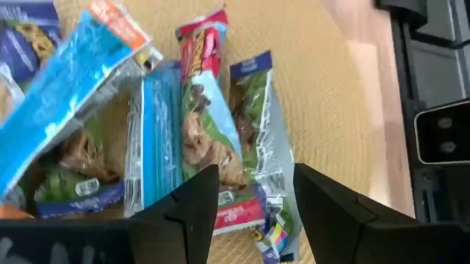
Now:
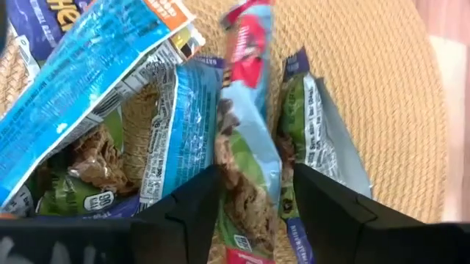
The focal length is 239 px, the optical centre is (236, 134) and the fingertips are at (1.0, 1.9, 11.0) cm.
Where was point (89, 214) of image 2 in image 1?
[81, 199]
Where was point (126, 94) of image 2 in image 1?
[101, 101]
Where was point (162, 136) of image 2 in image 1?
[137, 126]
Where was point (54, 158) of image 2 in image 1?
[44, 157]
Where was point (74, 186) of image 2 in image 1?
[65, 175]
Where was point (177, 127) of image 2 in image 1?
[148, 119]
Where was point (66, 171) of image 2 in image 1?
[56, 164]
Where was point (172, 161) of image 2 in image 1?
[147, 145]
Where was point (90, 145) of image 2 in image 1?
[75, 142]
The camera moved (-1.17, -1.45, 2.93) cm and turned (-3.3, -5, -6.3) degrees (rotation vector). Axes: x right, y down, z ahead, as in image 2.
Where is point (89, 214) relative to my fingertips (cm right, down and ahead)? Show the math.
In image 1: (81, 199)
Lens distortion: small
Corrected for the turn = (81, 199) rotated by (3.3, 5, 6.3) degrees = (106, 166)
Shift in y = 166 - 214 = -48 px
Pixels from centre = 166 - 134 = 32 px
Depth = (focal length · move down - pixels from centre · move ahead) / shift = (239 · (-1.45) - 32 · 2.93) / (-48) = (-346.55 - 93.76) / (-48) = -440.31 / (-48) = 9.2 cm
Right of the camera = (x - centre x) · depth / focal length = (89 - 236) · 9.2 / 239 = -5.7 cm
Down from the camera = (y - centre y) · depth / focal length = (214 - 134) · 9.2 / 239 = 3.1 cm
From the fingertips = (right, down, depth) - fingertips = (-5.7, 3.1, 9.2) - (1.0, 1.9, 11.0) = (-6.7, 1.2, -1.8) cm
Would closing now pinch that exact spot? no
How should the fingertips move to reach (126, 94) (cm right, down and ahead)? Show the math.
In image 1: (101, 101)
Lens distortion: small
Corrected for the turn = (101, 101) rotated by (3.3, 5, 6.3) degrees = (131, 76)
Shift in y = 76 - 94 = -18 px
Pixels from centre = 76 - 134 = -58 px
Depth = (focal length · move down - pixels from centre · move ahead) / shift = (239 · (-1.45) - (-58) · 2.93) / (-18) = (-346.55 - (-169.94)) / (-18) = -176.61 / (-18) = 9.8 cm
Right of the camera = (x - centre x) · depth / focal length = (126 - 236) · 9.8 / 239 = -4.5 cm
Down from the camera = (y - centre y) · depth / focal length = (94 - 134) · 9.8 / 239 = -1.6 cm
From the fingertips = (right, down, depth) - fingertips = (-4.5, -1.6, 9.8) - (1.0, 1.9, 11.0) = (-5.5, -3.5, -1.2) cm
Would closing now pinch that exact spot? no
